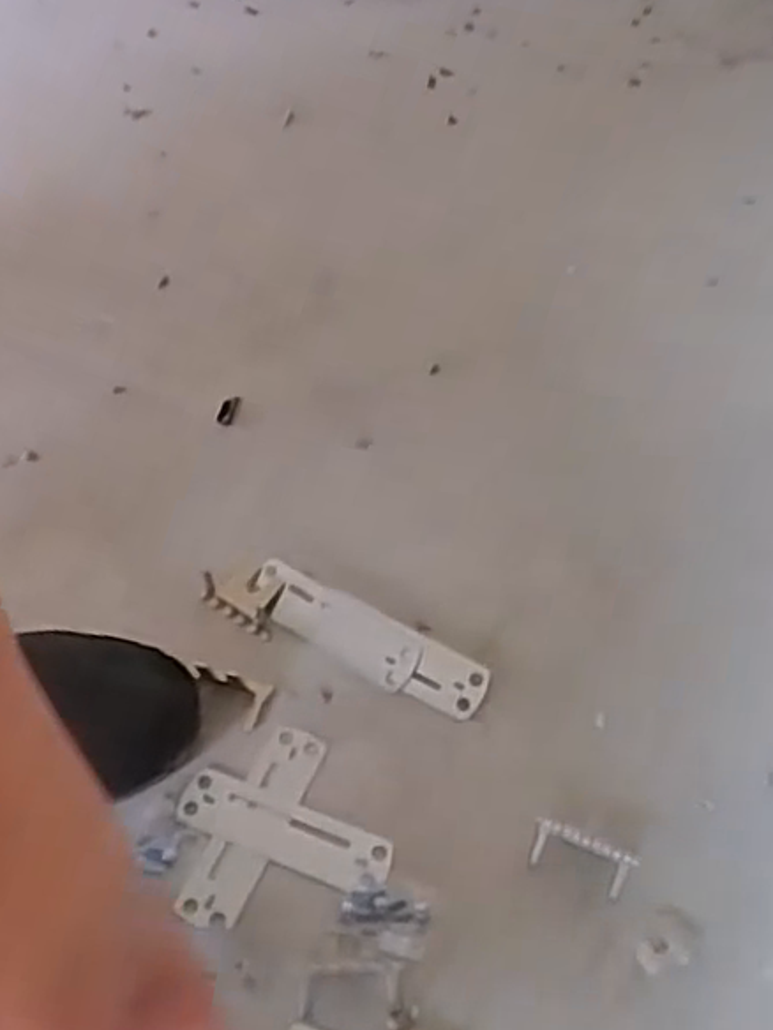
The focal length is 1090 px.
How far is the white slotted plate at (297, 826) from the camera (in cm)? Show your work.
Edges: (182, 792), (388, 877)
Physical size ≈ 9.6 cm
Size in pixels = √((388 − 182)² + (877 − 792)²) = 223 px
Depth = focal length × physical size ÷ size in pixels = 1090 × 9.6 ÷ 223 = 46.9 cm
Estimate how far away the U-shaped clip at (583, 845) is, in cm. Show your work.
Edges: (532, 837), (628, 878)
Physical size ≈ 4.3 cm
Size in pixels = √((628 − 532)² + (878 − 837)²) = 104 px
Depth = focal length × physical size ÷ size in pixels = 1090 × 4.3 ÷ 104 = 45.1 cm
